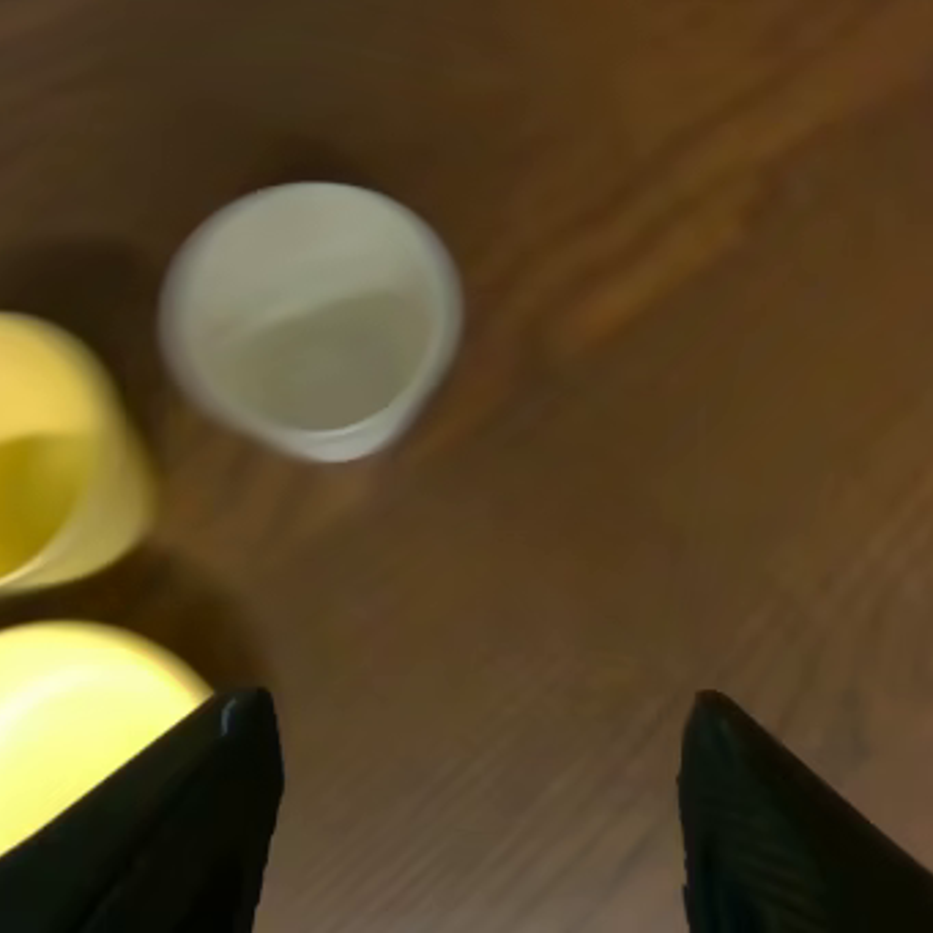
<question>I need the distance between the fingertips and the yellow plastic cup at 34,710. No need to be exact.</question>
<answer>252 millimeters</answer>
